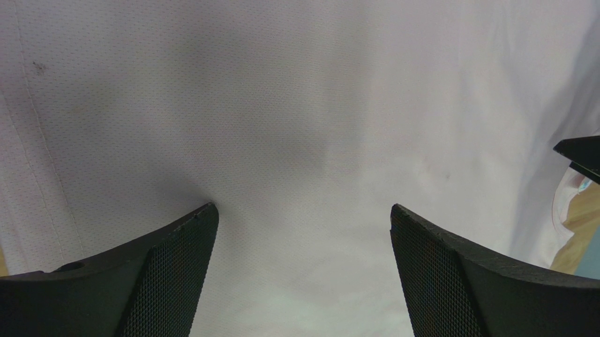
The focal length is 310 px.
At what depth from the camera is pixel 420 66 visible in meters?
0.186

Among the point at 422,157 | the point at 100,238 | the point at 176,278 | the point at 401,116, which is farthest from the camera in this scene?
the point at 422,157

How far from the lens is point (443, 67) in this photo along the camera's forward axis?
0.646 feet

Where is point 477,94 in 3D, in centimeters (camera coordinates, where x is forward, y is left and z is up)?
(22.6, -12.9, 5.8)

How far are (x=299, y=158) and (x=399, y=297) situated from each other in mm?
189

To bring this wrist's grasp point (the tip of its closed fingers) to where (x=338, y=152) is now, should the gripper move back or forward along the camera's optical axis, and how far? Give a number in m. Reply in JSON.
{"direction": "forward", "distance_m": 0.030}

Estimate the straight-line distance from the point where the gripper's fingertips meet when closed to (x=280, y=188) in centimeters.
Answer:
2.4

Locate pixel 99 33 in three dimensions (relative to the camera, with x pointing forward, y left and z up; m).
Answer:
(0.105, 0.072, 0.048)

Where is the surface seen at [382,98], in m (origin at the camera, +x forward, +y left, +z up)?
(0.180, -0.047, 0.044)

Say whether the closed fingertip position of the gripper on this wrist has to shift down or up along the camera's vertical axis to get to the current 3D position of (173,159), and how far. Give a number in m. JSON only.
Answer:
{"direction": "up", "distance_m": 0.024}

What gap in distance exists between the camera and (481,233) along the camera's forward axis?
315 mm

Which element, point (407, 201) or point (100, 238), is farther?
point (407, 201)

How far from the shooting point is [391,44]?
0.169m

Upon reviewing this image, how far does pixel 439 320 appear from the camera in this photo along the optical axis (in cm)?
9.3

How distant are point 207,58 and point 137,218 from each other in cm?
7.6

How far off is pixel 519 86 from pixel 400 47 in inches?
5.77

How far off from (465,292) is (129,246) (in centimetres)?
9.4

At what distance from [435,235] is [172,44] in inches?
4.69

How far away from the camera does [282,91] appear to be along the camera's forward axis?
14.7cm

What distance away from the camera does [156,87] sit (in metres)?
0.120

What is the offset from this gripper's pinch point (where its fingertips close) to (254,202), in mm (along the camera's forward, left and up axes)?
(13, 26, 2)

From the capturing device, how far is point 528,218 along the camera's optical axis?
1.211ft

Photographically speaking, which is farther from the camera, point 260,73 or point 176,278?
point 260,73

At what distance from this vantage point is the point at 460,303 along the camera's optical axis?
0.080 m

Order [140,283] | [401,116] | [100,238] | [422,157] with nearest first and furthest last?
[140,283] < [100,238] < [401,116] < [422,157]

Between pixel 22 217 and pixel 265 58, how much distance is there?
114 mm

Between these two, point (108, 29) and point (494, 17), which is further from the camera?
point (494, 17)
